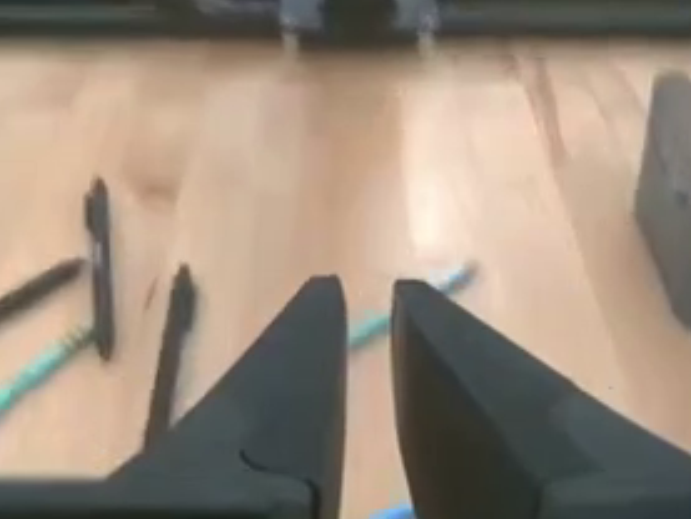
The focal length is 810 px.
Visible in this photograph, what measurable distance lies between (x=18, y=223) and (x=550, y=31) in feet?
1.43

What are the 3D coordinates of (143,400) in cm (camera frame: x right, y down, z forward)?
(-9.7, 6.7, 38.7)

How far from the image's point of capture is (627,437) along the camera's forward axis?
70mm

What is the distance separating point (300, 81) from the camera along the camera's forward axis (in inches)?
23.91

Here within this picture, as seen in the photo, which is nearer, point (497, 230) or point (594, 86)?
point (497, 230)

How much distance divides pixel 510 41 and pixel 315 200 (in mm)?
260

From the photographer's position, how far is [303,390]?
75 mm

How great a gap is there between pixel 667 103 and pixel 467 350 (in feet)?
1.32

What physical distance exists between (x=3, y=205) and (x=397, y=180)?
0.814 feet

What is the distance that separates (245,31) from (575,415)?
62.0 cm

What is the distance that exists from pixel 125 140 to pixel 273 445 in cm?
50.9

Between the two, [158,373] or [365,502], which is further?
[158,373]

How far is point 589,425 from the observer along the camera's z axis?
0.07 meters

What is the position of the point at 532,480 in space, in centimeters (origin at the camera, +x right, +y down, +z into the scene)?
(1.4, 1.7, 6.4)

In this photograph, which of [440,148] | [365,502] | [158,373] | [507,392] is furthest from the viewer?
[440,148]

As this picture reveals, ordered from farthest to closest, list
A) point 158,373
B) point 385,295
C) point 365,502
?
point 385,295
point 158,373
point 365,502

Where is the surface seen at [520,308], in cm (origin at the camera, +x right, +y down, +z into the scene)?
(9.2, 2.5, 44.0)

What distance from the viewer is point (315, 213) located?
1.613ft

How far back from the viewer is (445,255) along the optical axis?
468 mm

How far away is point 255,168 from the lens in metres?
0.53

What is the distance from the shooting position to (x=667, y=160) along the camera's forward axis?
43.8cm

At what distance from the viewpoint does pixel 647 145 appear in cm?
46.9

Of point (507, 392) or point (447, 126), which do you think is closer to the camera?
point (507, 392)
